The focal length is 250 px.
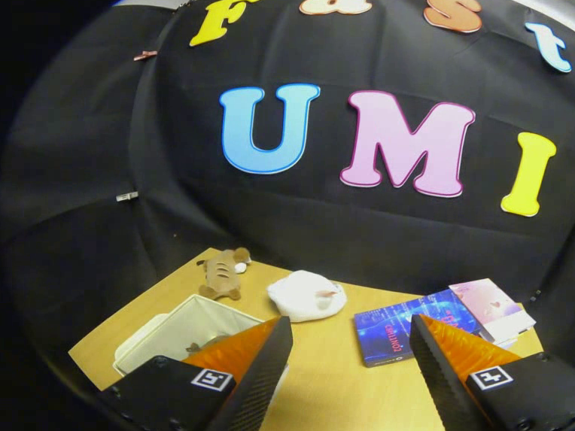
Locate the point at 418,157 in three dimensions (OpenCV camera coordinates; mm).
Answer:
(352, -189, 593)

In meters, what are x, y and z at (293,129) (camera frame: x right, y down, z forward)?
(0.007, -0.290, 0.695)

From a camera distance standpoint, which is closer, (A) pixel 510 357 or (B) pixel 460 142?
(A) pixel 510 357

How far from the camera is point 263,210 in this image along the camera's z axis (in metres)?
0.834

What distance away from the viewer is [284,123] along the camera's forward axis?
0.699 metres

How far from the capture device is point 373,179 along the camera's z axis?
0.663 metres

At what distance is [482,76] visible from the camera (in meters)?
0.437

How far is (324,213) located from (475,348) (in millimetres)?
687

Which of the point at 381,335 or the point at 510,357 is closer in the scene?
the point at 510,357

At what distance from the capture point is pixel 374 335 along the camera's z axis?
451 millimetres

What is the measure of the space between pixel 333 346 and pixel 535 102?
999 millimetres

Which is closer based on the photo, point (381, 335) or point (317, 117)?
point (381, 335)

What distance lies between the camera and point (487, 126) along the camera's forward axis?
48.7 centimetres

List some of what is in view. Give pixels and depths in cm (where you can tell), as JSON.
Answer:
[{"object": "brown plush toy", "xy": [223, 271], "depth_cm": 69.9}, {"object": "white storage box", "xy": [187, 331], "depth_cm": 42.4}, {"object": "pink booklet", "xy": [492, 305], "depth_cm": 40.6}, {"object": "wooden table", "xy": [334, 399], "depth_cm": 33.7}, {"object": "blue book", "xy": [406, 331]}]

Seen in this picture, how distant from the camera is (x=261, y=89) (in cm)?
68.8

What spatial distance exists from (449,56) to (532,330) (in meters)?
0.962

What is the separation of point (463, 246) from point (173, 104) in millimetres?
1239

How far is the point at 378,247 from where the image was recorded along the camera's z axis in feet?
2.409
